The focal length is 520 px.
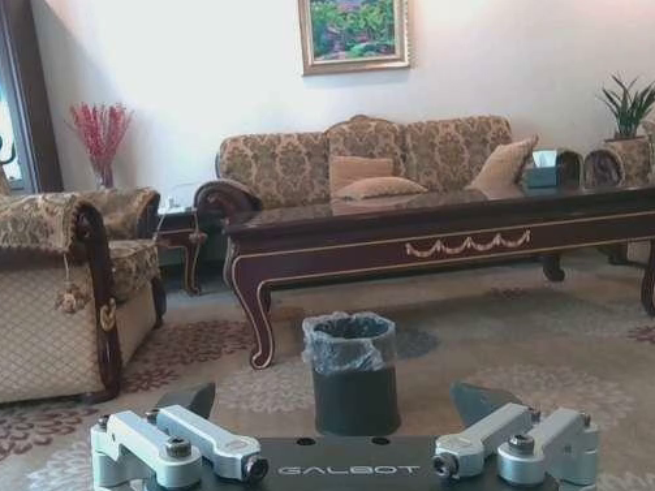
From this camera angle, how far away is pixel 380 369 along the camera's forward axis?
1.204m

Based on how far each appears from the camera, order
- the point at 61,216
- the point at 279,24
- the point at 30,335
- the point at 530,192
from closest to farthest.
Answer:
1. the point at 61,216
2. the point at 30,335
3. the point at 530,192
4. the point at 279,24

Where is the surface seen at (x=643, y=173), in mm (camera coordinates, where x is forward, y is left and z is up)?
(2688, -1609, 362)

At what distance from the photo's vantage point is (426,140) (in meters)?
3.638

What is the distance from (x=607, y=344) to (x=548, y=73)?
2.862 meters

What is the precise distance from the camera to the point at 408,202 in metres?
2.045

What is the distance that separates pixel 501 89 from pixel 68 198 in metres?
3.447

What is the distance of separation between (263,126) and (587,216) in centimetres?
248.0

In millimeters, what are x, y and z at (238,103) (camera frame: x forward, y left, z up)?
(3741, 642, 1022)

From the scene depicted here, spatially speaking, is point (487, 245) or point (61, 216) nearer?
point (61, 216)

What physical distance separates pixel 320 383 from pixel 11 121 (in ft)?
9.731

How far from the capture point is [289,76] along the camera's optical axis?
12.350 feet

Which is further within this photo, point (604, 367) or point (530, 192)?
point (530, 192)

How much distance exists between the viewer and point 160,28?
3609 millimetres

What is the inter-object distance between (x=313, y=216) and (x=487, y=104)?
2.681 m

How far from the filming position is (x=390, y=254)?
1.807 m

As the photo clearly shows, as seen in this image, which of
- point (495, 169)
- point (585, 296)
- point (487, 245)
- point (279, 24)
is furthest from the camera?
point (279, 24)

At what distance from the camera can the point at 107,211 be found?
2246mm

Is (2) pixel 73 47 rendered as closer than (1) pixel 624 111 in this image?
Yes

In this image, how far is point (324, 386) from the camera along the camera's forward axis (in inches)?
49.27

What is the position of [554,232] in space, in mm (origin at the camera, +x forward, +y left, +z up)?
(1880, -814, 45)

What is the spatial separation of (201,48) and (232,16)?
315 mm

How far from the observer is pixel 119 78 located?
361.3 centimetres
